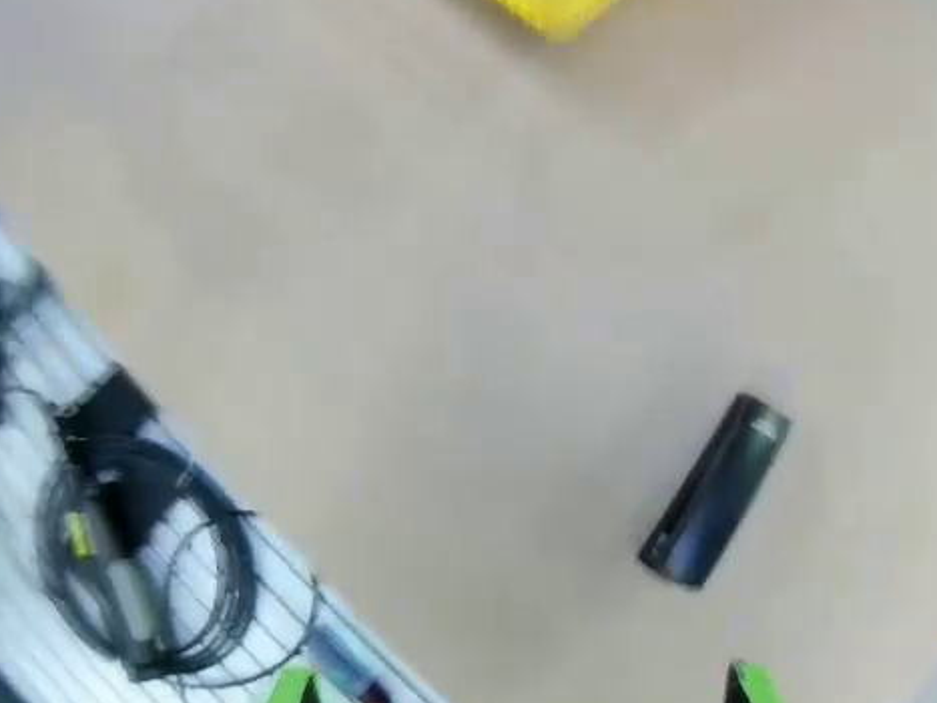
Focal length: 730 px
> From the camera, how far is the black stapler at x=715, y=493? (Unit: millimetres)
roughly 392 mm
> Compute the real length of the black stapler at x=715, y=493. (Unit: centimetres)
roughly 11.4 cm
